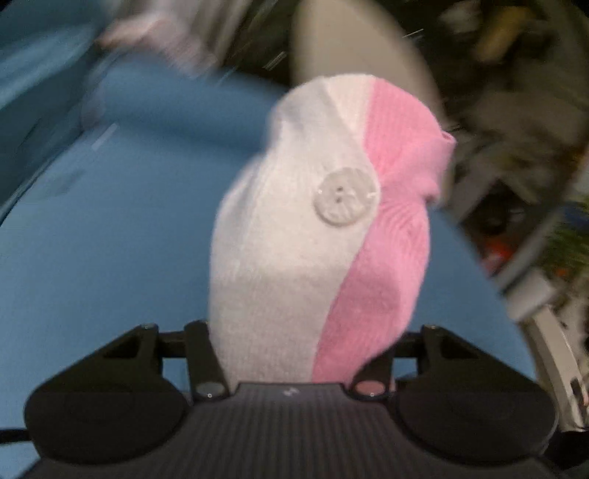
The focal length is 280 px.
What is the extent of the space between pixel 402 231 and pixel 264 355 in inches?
2.23

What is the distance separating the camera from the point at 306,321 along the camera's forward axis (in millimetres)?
77

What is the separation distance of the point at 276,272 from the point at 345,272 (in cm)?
2.0

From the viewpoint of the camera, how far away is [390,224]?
0.08 meters

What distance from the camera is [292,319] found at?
3.05 inches

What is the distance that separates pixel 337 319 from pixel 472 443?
52 mm

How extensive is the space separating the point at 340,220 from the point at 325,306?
0.03 metres

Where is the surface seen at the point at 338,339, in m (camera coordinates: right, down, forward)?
(0.014, 0.027, 0.077)

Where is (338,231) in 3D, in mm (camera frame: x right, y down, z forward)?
(14, -5, 77)

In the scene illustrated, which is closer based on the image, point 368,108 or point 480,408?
point 480,408

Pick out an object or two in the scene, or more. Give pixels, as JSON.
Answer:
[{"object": "blue sofa seat", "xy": [110, 240]}, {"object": "white button", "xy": [346, 199]}]

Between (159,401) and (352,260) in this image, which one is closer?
(159,401)

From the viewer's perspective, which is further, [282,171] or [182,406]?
[282,171]

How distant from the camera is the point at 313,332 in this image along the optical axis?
0.08m

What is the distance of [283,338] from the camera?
0.08m

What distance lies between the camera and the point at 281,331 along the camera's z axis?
0.256 ft

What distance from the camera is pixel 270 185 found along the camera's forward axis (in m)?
0.08

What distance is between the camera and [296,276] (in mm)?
77
